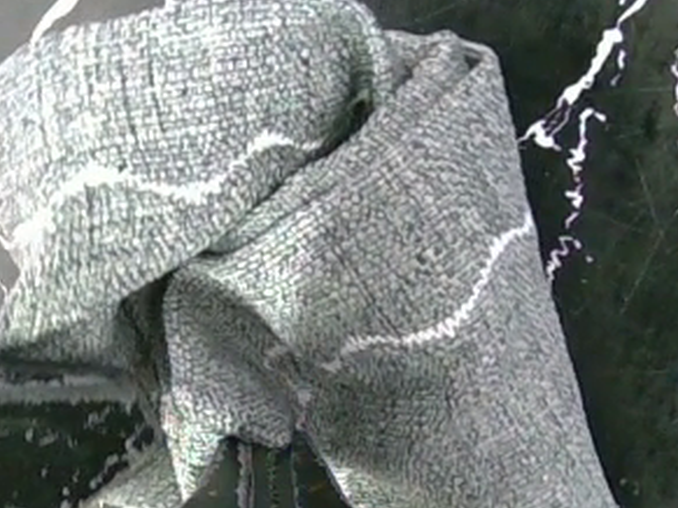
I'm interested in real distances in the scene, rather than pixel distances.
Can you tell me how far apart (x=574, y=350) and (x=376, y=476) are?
0.037 m

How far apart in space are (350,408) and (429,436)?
0.012 meters

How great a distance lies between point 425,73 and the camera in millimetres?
118

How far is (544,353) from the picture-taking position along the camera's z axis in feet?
0.424

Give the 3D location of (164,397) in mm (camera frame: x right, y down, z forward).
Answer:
(-24, 20, 125)

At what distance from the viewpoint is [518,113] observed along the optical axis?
13.7 cm

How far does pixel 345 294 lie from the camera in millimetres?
118

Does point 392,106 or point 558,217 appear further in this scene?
point 558,217

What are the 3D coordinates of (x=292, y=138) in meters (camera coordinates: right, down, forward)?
(-0.006, -0.014, 0.111)

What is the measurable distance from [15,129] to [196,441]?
48 mm

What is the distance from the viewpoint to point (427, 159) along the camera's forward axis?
0.117 metres

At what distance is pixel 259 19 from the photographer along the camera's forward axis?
109 millimetres

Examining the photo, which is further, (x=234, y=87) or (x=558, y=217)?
(x=558, y=217)

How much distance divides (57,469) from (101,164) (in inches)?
1.54

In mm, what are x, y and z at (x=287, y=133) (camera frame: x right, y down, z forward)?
(-6, -14, 111)

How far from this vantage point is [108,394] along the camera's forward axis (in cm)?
11.4

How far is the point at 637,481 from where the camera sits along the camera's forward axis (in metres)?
0.140

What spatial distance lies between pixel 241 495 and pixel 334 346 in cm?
2.4

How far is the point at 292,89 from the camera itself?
0.360ft

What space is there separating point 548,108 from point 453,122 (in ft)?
0.075

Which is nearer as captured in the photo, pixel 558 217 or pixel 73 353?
pixel 73 353
